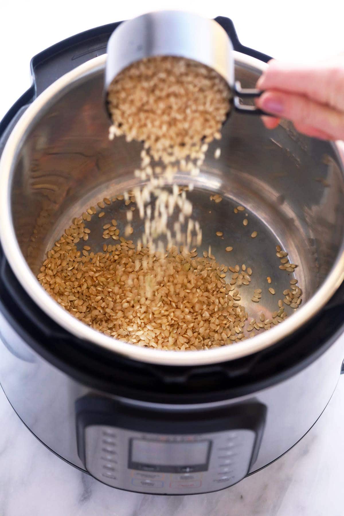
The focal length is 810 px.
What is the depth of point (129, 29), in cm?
58.7
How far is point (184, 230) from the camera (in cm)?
80.5
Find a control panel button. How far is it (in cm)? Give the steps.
Location: (185, 484)
Edges: (169, 485), (201, 483)
Size in the image = sqrt((201 - 169)^2 + (485 - 483)^2) = 32 px
True size: about 2.3 cm
Depth = focal length * true size / size in the image = 810 * 2.3 / 32 = 58.2 cm
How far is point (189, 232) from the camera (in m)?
0.804
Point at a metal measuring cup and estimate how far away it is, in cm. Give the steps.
Location: (177, 45)
Edges: (114, 31), (261, 91)
Size in the image = sqrt((261 - 114)^2 + (91 - 31)^2) = 159 px
True size: about 11.4 cm
Depth = focal length * true size / size in the image = 810 * 11.4 / 159 = 58.1 cm
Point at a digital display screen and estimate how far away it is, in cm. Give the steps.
Location: (169, 454)
Edges: (130, 454), (207, 455)
Size in the image = sqrt((207 - 130)^2 + (455 - 454)^2) = 77 px
True size: about 5.3 cm
Depth = focal length * true size / size in the image = 810 * 5.3 / 77 = 55.8 cm
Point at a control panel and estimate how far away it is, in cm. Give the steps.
Location: (168, 443)
Edges: (76, 441), (258, 447)
Size in the image = sqrt((258 - 76)^2 + (447 - 441)^2) = 182 px
True size: about 12.2 cm
Depth = focal length * true size / size in the image = 810 * 12.2 / 182 = 54.3 cm
